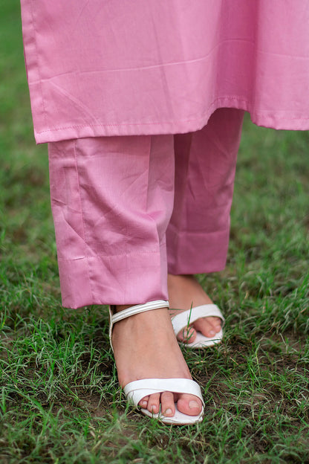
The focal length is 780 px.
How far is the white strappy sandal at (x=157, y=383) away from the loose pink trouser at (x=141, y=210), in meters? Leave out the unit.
0.231
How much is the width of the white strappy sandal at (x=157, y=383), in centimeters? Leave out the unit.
9.2
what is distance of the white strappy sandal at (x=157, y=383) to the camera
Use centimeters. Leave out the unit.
104.2
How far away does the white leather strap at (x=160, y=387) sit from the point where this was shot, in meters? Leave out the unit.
1.039
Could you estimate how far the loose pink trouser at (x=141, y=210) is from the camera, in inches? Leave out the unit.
40.8
